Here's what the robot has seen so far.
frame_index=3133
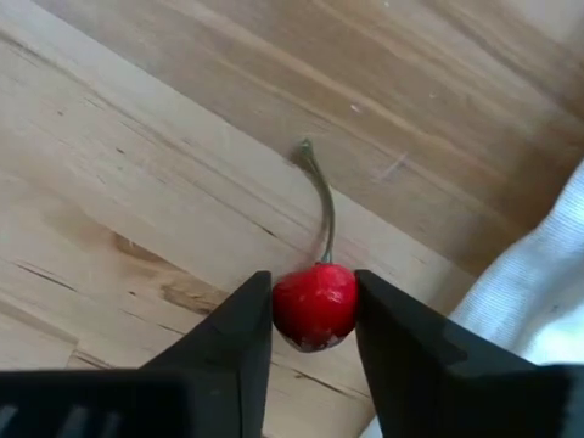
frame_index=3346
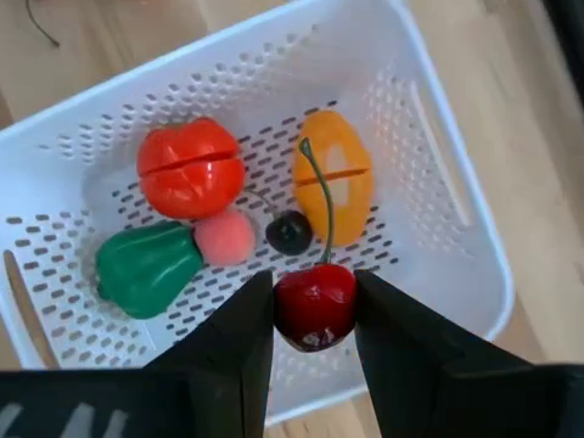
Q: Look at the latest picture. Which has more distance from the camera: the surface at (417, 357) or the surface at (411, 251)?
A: the surface at (411, 251)
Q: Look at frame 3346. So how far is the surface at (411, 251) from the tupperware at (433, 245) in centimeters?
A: 2.8 cm
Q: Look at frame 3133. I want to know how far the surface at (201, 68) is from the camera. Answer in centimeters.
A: 9.1 cm
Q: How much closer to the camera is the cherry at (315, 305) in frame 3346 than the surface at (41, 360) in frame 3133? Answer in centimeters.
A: 4.2 cm
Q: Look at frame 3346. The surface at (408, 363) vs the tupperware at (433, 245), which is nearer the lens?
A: the surface at (408, 363)
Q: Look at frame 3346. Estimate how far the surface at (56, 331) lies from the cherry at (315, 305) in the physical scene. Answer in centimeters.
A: 14.7 cm
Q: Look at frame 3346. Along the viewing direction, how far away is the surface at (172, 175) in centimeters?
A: 18.9 cm
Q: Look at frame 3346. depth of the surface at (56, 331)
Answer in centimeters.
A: 17.8 cm
